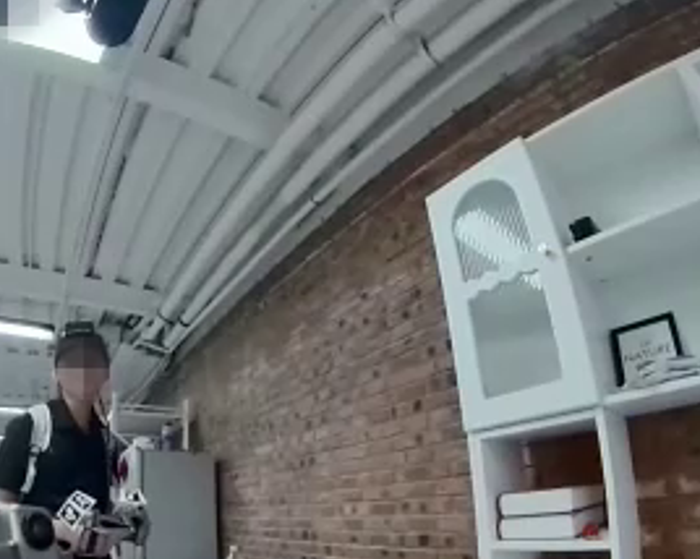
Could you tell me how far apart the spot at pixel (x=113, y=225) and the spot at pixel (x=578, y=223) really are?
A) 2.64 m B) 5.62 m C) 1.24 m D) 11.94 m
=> A
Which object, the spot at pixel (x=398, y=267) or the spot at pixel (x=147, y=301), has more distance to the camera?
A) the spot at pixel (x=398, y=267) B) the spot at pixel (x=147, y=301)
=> B
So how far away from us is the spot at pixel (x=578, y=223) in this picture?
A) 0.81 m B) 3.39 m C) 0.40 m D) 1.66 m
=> A
